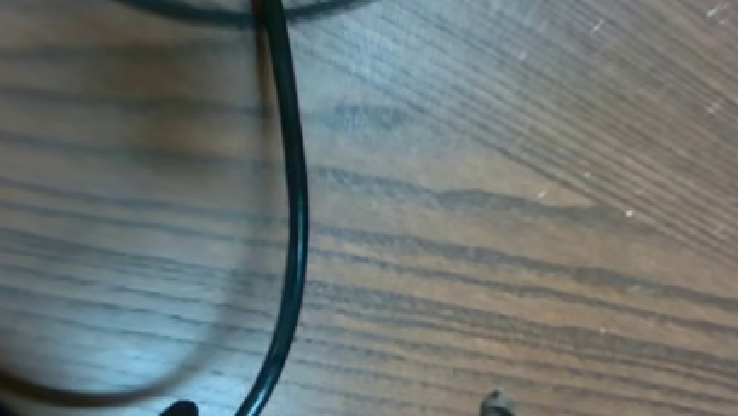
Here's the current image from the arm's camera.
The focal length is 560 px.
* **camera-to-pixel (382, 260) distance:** 6.6 inches
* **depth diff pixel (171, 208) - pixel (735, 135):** -1.4 inches
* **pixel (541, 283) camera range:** 7.2 inches
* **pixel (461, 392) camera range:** 7.2 inches
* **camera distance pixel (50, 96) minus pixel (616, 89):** -1.4 inches
